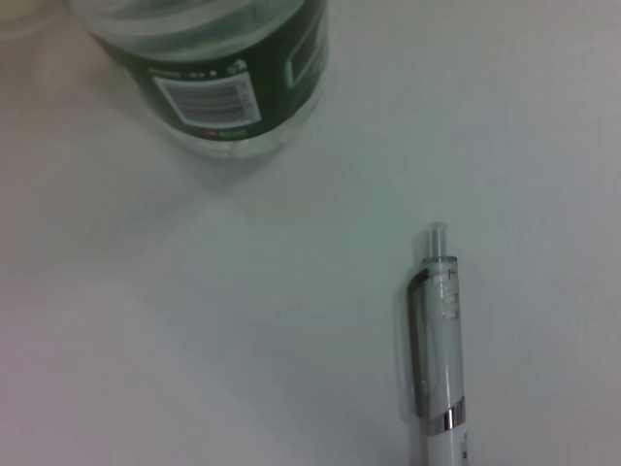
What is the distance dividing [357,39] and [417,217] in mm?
65

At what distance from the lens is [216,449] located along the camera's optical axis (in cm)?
18.7

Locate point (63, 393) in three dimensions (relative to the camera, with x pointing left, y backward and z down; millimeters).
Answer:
(77, -191, 51)

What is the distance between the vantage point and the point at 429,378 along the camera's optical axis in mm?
185

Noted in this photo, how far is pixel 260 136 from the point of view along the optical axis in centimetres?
17.4

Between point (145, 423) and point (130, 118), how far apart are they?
0.101m

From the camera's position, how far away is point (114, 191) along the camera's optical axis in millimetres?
200

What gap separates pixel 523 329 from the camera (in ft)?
0.620

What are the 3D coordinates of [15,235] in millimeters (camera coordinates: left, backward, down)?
(96, -199, 0)

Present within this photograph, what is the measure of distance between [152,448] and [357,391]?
67 millimetres

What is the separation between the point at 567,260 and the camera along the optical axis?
19.2 cm

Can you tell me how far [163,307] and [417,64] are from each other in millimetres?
118

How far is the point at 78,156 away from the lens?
7.95 inches

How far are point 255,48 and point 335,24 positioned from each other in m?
0.087

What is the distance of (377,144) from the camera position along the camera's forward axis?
0.653ft

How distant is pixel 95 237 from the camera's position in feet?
0.649

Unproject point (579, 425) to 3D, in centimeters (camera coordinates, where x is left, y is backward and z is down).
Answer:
(-8.5, -18.4, 5.9)

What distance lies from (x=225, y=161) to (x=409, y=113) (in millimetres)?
64
